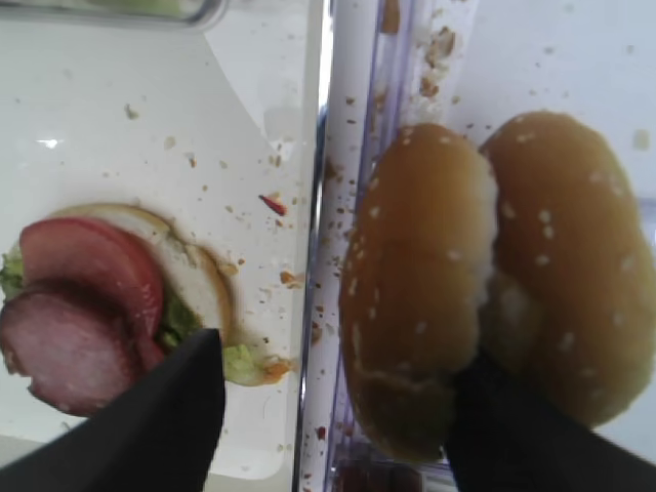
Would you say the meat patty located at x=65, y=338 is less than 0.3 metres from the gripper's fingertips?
yes
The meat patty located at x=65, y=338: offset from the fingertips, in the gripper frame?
left by 0.091 metres, down by 0.024 metres, forward by 0.050 metres
